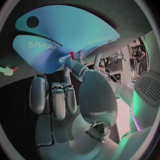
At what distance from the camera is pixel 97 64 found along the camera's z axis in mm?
212

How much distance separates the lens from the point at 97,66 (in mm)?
218

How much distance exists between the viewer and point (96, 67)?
0.714 ft

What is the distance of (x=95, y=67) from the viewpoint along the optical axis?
218mm

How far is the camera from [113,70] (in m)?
1.27

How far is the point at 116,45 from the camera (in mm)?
186
